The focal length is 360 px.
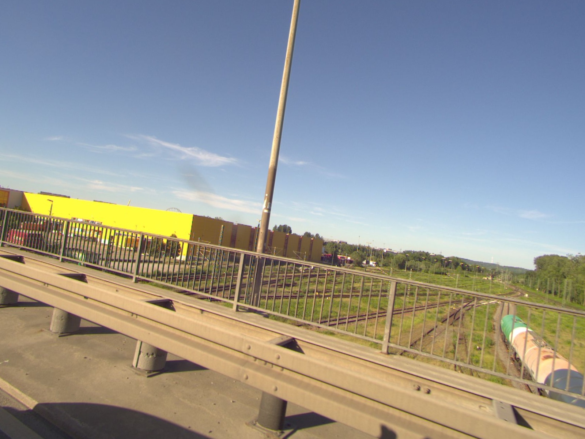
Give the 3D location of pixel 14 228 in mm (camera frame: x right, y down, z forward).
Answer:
(-7211, 205, 9085)

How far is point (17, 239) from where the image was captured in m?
9.08

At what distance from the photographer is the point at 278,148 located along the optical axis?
6.32 metres

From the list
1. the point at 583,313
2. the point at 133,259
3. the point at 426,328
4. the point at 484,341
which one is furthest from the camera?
the point at 426,328

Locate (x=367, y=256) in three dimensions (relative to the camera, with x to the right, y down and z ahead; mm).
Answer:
(16382, 7801, 79633)

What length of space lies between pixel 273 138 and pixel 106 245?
4.45 metres

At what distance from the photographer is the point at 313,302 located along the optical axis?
62.5 m

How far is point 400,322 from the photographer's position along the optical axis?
58949mm

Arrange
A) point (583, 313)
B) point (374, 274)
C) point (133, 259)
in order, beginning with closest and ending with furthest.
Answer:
point (583, 313)
point (374, 274)
point (133, 259)

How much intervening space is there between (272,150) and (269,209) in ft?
3.17

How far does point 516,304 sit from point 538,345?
37400mm

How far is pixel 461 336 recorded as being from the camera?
5653 centimetres

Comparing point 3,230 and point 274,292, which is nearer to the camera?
point 3,230

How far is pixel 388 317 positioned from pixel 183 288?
1377 inches

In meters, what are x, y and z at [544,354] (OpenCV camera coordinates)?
(21.06, 10.85, 30.77)

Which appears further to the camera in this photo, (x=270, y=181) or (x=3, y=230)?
(x=3, y=230)

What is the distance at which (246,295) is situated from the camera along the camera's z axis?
53107mm

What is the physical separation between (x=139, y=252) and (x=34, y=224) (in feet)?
12.7

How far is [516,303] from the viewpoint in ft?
13.8

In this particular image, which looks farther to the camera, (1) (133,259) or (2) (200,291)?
(2) (200,291)

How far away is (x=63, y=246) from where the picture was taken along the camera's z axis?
8.14 metres

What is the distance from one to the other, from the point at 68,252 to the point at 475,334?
2506 inches

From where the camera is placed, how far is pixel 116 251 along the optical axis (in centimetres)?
737
